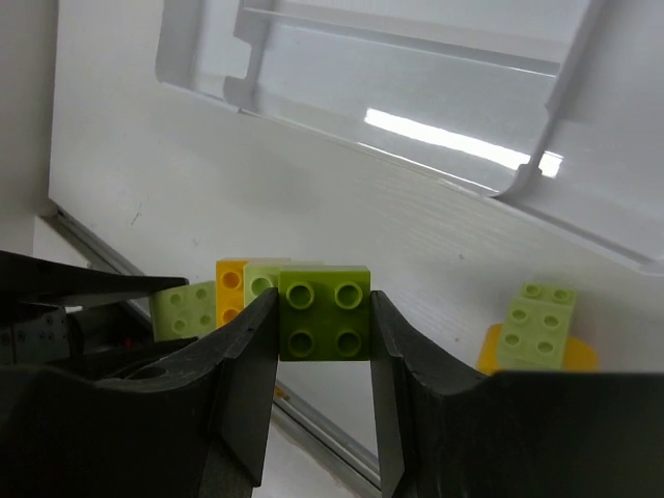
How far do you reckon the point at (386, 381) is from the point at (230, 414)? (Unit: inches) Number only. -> 1.3
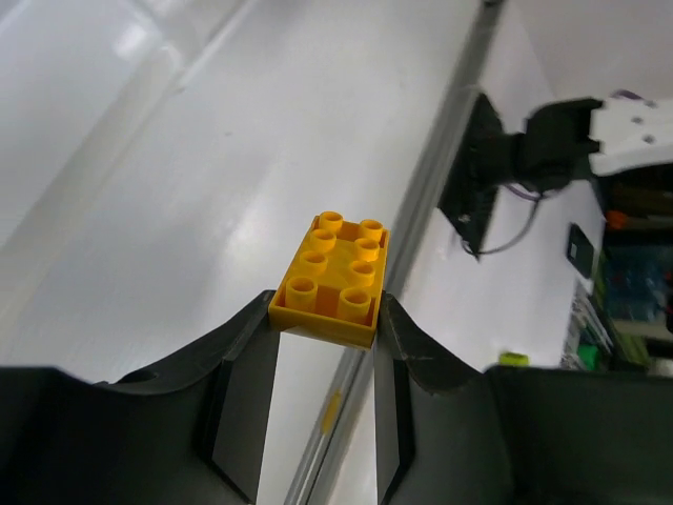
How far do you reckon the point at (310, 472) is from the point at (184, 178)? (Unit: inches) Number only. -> 10.6
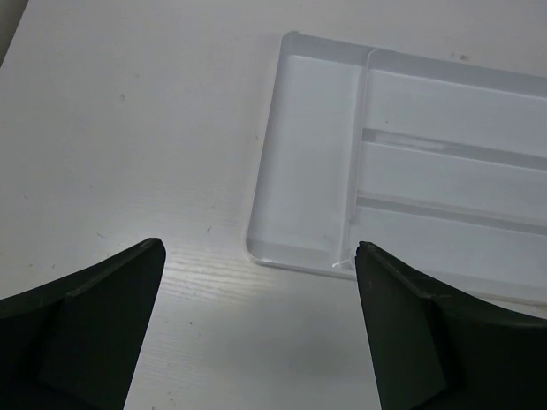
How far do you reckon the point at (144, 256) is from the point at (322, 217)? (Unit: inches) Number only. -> 10.9
